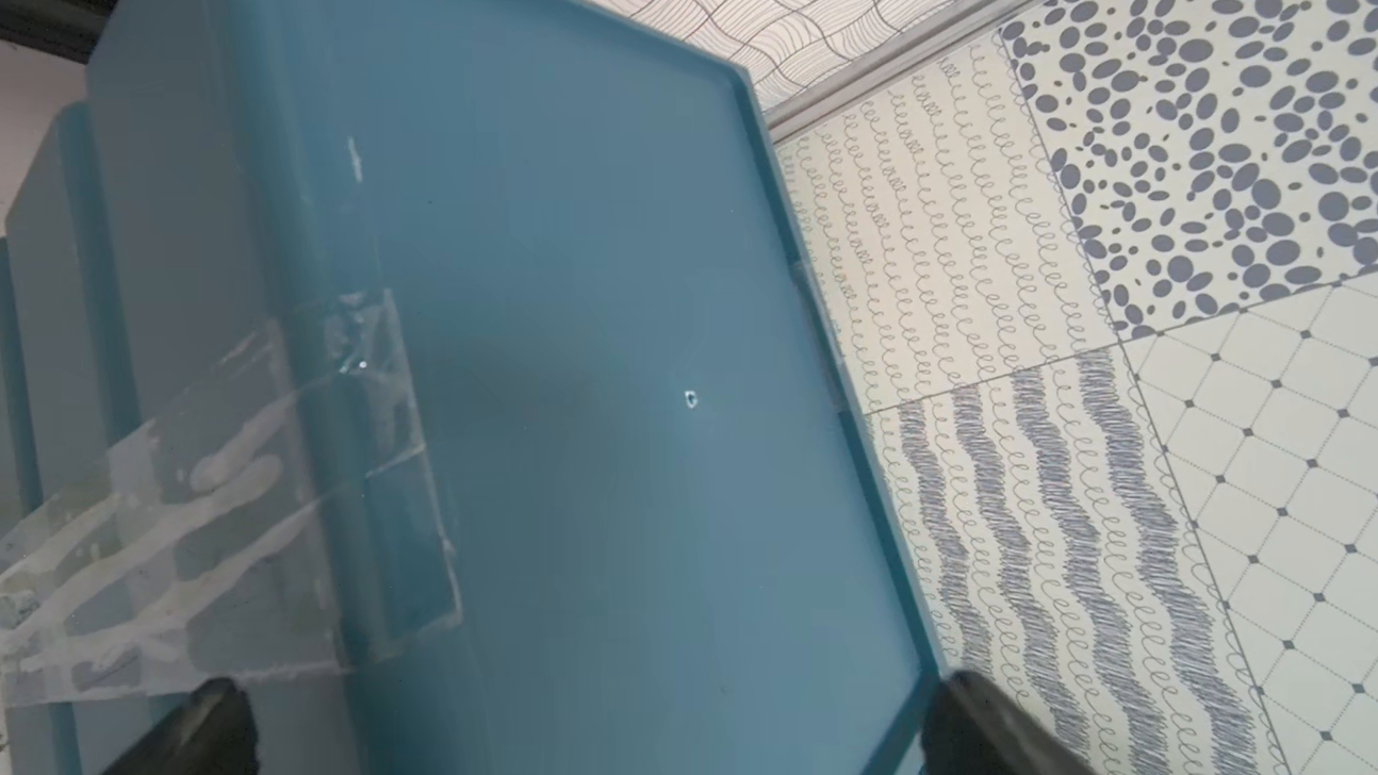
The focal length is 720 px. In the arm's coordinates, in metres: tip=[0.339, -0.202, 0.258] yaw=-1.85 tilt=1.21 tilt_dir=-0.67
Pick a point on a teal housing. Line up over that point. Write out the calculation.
Teal housing: pixel (583, 351)
Where the gripper would land: (510, 726)
Offset right in the picture ≈ 0.011 m
Offset up in the picture ≈ 0.063 m
Picture right, in the arm's axes = (cos(yaw), sin(yaw)) = (cos(-1.85), sin(-1.85)) = (-0.276, -0.961)
Picture up, in the arm's axes = (-sin(yaw), cos(yaw)) = (0.961, -0.276)
Move = offset right × picture right + offset up × picture up = 0.011 × (-0.276, -0.961) + 0.063 × (0.961, -0.276) = (0.058, -0.028) m
Target = tip + move = (0.339, -0.202) + (0.058, -0.028) = (0.397, -0.230) m
Length of the move = √(0.058² + (-0.028)²) = 0.064 m
Lined up to begin with (within 0.02 m)? 0.064 ≥ 0.02, so no
